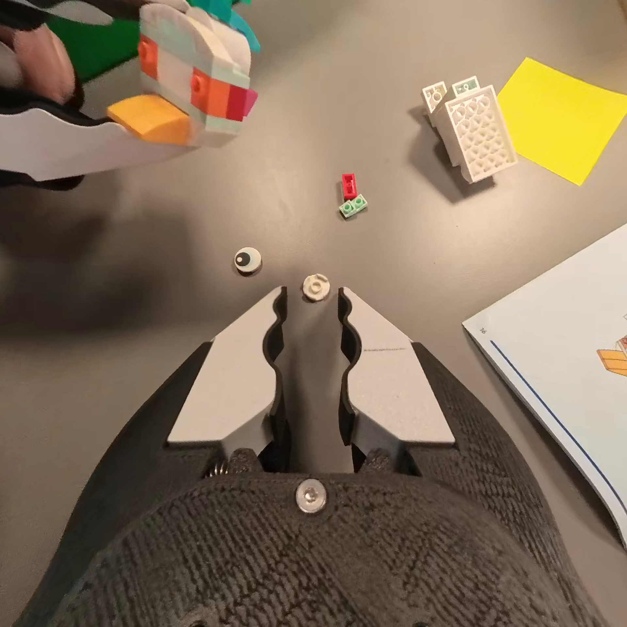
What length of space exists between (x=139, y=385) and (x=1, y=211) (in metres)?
0.155

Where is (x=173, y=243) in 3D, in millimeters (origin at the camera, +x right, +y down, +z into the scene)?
(-88, -44, 166)

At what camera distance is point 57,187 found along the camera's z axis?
4.88 inches

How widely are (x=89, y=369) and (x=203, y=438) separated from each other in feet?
0.431

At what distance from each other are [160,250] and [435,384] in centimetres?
16.9

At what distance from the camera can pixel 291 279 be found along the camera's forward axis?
0.159 m

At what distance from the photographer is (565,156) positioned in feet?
0.565

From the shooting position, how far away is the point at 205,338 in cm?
15.2

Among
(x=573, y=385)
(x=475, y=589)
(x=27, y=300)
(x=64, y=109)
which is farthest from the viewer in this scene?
(x=27, y=300)

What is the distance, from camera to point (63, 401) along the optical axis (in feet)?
0.476

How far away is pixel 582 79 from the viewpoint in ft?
0.608

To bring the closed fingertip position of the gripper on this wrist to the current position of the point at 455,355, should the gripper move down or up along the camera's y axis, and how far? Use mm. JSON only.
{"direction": "down", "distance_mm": 37}

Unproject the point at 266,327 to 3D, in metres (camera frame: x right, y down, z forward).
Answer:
(-0.018, 0.005, 0.102)

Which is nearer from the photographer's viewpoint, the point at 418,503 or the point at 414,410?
the point at 418,503

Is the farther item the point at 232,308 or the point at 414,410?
the point at 232,308

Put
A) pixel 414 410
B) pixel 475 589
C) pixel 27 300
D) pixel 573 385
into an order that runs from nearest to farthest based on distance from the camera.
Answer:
pixel 475 589 → pixel 414 410 → pixel 573 385 → pixel 27 300

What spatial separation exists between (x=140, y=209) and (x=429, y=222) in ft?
0.611

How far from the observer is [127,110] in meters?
0.082

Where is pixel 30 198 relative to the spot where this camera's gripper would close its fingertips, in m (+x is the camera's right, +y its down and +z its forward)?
(-0.188, -0.063, 0.022)

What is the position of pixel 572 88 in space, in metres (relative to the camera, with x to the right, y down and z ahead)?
(0.181, -0.158, 0.184)

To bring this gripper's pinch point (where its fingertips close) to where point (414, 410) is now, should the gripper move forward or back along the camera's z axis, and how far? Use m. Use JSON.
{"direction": "back", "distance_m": 0.083}

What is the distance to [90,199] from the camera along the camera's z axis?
0.174 meters

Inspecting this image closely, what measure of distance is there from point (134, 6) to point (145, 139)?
3.9cm

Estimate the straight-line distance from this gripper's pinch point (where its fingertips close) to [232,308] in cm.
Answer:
4.9

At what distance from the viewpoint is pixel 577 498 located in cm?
12.9

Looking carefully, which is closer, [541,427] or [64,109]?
[64,109]

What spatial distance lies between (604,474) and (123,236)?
290mm
